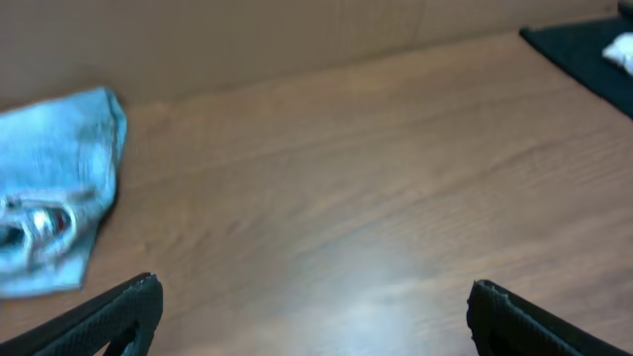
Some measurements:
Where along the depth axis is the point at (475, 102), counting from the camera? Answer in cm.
48.7 centimeters
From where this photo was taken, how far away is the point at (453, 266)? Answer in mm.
335 millimeters
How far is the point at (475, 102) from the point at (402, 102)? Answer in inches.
4.4 inches
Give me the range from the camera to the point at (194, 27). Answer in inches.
16.8 inches
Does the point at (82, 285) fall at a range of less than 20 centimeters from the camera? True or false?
false
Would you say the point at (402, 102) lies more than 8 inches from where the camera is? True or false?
true
